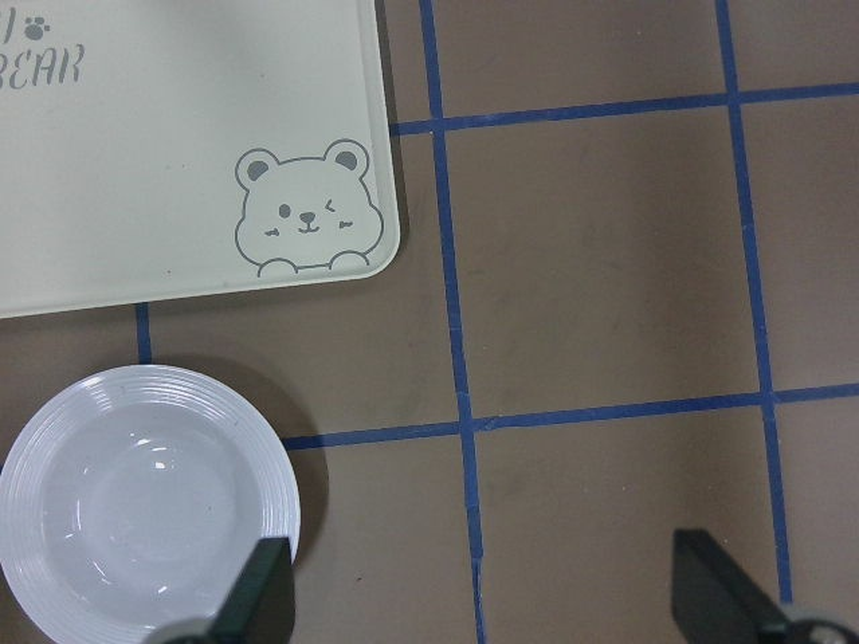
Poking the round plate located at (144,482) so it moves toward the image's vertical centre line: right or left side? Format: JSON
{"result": "left"}
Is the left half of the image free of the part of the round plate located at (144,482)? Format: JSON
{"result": "no"}
